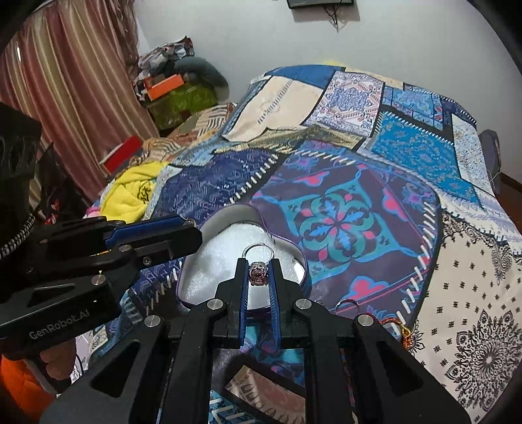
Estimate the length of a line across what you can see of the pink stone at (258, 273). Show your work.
True span ≈ 1.5 cm
Edge pixels: (258, 261), (258, 286)
Span in pixels = 286 - 261 = 25 px
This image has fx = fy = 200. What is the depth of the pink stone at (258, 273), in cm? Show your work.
Depth = focal length · true span / span in pixels = 200 · 1.5 / 25 = 12.0 cm
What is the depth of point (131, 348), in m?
0.050
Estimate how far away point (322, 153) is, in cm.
24.0
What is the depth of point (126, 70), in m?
1.208
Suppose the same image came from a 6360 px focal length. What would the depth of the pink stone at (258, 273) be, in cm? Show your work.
Depth = focal length · true span / span in pixels = 6360 · 1.5 / 25 = 381.6 cm
